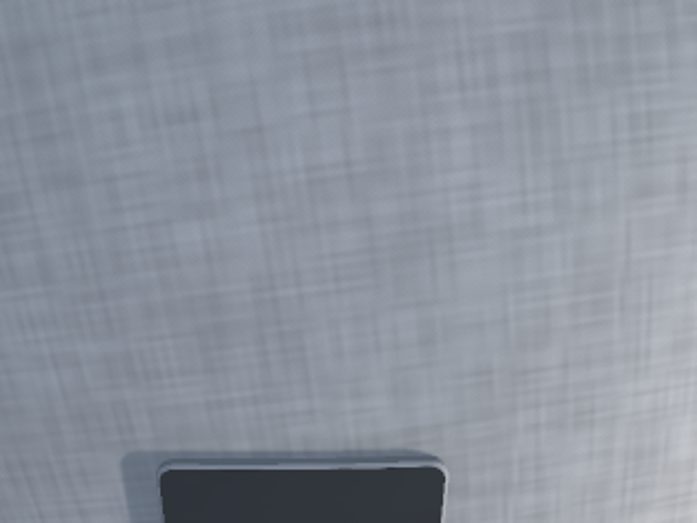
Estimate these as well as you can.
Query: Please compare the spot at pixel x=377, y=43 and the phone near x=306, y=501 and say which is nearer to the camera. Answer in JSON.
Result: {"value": "spot at pixel x=377, y=43"}
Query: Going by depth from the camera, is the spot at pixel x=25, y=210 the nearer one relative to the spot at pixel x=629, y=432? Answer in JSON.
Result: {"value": true}
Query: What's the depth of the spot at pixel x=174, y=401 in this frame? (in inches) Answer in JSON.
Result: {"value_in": 15.1}
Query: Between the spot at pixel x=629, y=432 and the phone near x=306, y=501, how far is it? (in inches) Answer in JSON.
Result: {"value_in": 6.5}
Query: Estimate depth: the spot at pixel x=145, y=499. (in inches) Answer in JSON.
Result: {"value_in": 15.9}
